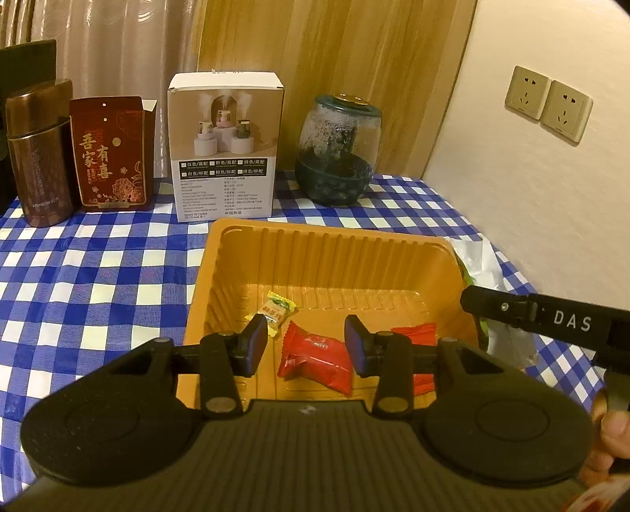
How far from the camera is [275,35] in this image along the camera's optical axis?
0.36m

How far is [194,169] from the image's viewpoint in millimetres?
334

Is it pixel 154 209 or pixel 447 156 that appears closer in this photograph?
pixel 154 209

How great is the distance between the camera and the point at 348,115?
0.37 meters

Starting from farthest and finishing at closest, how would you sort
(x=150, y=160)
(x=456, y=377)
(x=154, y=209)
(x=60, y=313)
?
1. (x=154, y=209)
2. (x=150, y=160)
3. (x=60, y=313)
4. (x=456, y=377)

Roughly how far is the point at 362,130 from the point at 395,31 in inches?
9.32

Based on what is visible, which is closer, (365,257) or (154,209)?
(365,257)

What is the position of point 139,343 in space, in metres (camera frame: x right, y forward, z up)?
(-0.154, 0.227, -0.086)

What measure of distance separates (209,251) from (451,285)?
254mm

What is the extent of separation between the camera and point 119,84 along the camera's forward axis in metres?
0.92

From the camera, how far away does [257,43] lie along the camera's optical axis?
14.30 inches

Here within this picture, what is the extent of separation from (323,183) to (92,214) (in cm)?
35.2

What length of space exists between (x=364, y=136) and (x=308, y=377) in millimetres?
329

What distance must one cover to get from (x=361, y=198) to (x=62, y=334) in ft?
1.60

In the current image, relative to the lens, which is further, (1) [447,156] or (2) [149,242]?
(1) [447,156]

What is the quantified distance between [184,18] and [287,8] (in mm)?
892

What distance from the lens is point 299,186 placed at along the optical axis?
0.47 m

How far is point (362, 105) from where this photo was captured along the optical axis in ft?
1.28

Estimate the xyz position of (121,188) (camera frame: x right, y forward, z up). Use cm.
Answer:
(-25.6, 34.0, 8.4)

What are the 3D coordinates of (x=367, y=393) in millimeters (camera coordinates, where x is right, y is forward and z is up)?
(53, 232, -127)

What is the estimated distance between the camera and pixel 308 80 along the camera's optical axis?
1.415 ft

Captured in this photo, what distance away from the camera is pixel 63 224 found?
311 millimetres

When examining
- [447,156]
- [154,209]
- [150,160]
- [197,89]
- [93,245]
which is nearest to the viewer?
[197,89]
